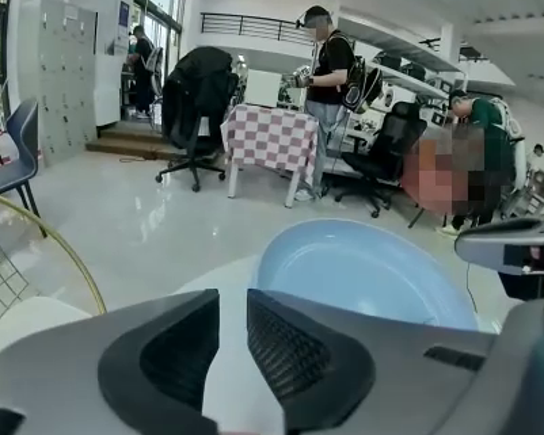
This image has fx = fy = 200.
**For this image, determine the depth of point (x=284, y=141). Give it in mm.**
Looks like 1426 mm.

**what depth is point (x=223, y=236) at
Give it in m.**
1.274 m from the camera.

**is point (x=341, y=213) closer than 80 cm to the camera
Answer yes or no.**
No.

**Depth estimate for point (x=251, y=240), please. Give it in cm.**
Around 130.6 cm.

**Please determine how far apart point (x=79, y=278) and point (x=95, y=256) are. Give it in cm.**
Around 16.1 cm.

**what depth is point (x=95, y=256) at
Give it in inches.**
Around 33.6 in.

